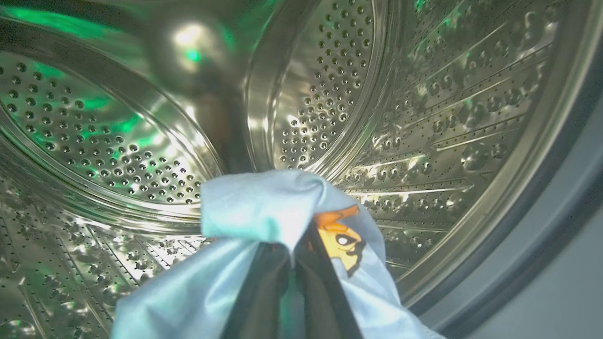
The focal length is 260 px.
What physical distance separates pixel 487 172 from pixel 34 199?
19.52 inches

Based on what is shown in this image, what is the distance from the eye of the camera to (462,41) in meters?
0.267

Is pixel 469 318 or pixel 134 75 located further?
pixel 134 75

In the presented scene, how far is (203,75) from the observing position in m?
0.306

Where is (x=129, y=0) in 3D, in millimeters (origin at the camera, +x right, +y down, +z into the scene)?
(-163, -160, 239)

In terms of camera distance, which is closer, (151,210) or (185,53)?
(185,53)

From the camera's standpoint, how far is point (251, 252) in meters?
0.087

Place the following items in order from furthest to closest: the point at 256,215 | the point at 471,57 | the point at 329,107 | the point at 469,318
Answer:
the point at 329,107 > the point at 471,57 > the point at 469,318 > the point at 256,215

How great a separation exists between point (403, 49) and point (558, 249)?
31.0 cm

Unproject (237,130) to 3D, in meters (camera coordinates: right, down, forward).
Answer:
(-0.088, -0.053, 0.362)

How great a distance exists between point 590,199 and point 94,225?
0.467 meters

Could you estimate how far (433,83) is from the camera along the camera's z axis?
308 mm

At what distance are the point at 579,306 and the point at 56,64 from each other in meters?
0.445

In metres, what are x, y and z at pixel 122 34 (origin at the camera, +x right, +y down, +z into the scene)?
(-0.183, -0.138, 0.259)

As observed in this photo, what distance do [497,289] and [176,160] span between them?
38.2 centimetres

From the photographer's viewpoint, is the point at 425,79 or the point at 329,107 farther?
the point at 329,107

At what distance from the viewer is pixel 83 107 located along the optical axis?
12.11 inches

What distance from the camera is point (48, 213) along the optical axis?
306 mm

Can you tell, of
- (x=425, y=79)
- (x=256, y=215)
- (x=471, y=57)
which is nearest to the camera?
(x=256, y=215)

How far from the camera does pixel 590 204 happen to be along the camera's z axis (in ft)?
0.319

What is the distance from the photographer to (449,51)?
0.282 metres

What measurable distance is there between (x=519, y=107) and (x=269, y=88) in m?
0.265

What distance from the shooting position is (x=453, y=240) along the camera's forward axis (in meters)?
0.156
